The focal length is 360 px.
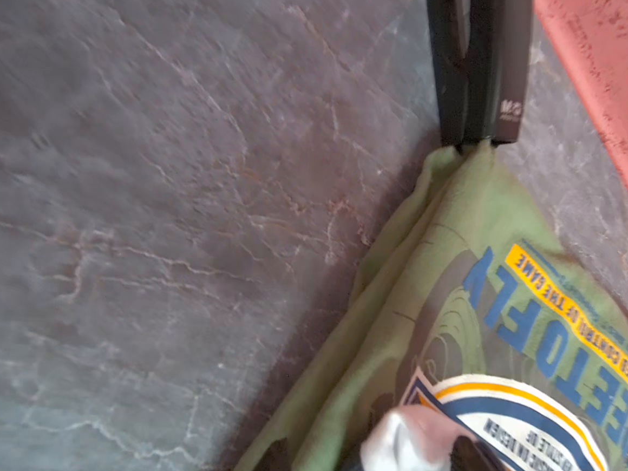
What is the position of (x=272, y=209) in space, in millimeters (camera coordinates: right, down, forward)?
(-15, -9, 151)

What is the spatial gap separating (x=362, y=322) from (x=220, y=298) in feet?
0.175

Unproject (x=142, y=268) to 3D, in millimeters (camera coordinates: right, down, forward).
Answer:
(-56, 11, 133)

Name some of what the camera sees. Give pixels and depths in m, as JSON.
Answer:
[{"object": "white strap", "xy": [408, 468], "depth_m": 0.107}]

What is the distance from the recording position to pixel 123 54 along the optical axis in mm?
139

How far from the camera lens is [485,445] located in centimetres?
14.2

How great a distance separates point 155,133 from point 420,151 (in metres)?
0.117

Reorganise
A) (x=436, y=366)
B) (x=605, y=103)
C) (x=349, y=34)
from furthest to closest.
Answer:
(x=605, y=103), (x=349, y=34), (x=436, y=366)

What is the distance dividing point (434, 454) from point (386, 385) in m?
0.029

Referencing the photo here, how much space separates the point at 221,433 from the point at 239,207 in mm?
77

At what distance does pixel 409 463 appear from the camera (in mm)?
108

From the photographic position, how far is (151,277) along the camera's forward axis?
0.439 feet

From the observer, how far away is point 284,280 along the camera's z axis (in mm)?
150

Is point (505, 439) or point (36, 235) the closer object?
point (36, 235)

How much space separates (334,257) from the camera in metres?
0.159

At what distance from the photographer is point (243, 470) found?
0.128m

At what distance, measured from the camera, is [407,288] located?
0.453 feet

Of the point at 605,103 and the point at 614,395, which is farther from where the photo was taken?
the point at 605,103
